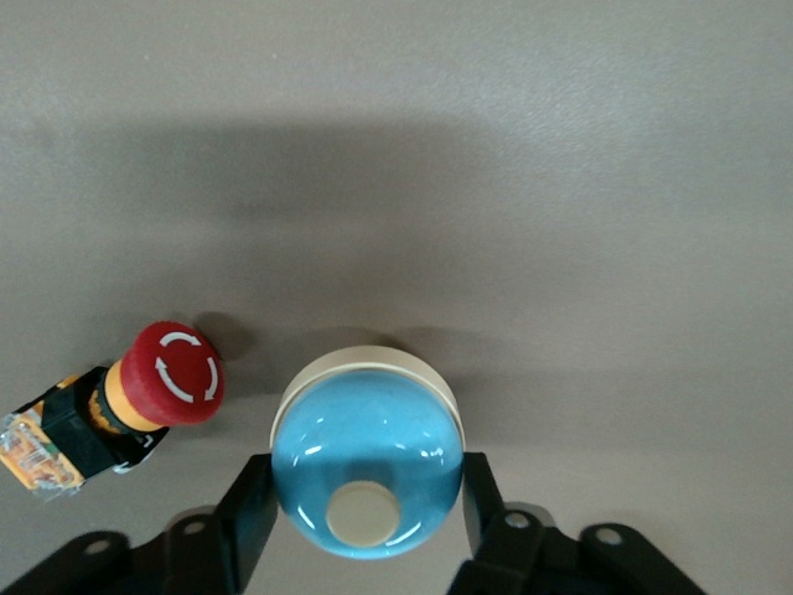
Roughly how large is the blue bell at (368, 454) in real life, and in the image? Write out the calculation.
True size ≈ 6.1 cm
Edges: (358, 346), (378, 558)
Size in pixels = √((378 - 358)² + (558 - 346)²) = 213 px
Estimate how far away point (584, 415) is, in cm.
18.8
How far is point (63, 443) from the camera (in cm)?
16.8
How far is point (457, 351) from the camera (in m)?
0.18
